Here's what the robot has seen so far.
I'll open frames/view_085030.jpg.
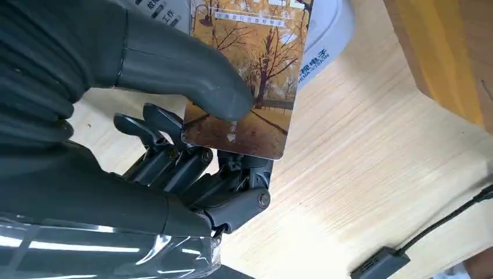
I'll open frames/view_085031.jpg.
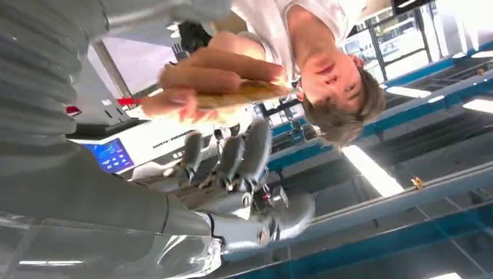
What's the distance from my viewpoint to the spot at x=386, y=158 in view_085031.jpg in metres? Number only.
3.217
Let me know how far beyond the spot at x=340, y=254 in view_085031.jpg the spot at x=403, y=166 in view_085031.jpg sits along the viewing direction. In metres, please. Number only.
1.029
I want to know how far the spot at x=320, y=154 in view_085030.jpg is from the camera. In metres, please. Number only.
0.220
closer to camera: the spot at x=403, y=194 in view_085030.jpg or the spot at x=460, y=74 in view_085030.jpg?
spot at x=460, y=74 in view_085030.jpg
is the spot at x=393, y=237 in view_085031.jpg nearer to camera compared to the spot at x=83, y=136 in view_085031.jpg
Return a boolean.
False
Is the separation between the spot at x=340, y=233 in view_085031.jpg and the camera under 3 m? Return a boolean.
True
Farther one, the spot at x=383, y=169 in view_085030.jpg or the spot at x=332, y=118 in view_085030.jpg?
spot at x=383, y=169 in view_085030.jpg
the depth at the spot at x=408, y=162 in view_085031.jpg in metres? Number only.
3.050
